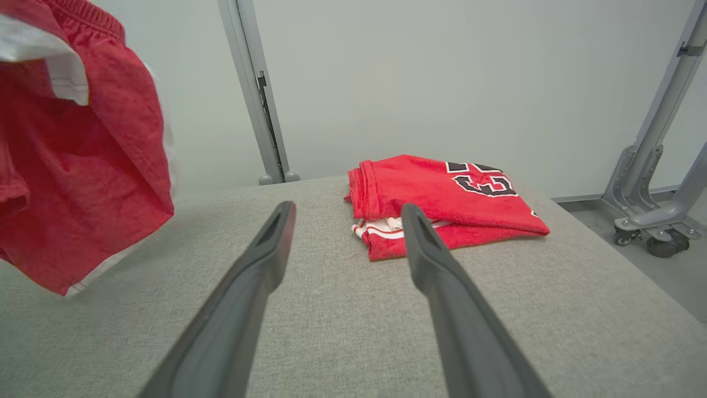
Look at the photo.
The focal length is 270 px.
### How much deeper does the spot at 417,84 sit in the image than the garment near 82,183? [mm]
418 mm

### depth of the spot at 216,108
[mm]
630 mm

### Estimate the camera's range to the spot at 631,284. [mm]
233 mm

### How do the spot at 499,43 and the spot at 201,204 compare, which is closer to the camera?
the spot at 201,204

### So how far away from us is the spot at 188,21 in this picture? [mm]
536 mm

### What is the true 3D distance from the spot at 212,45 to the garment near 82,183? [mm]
469 mm

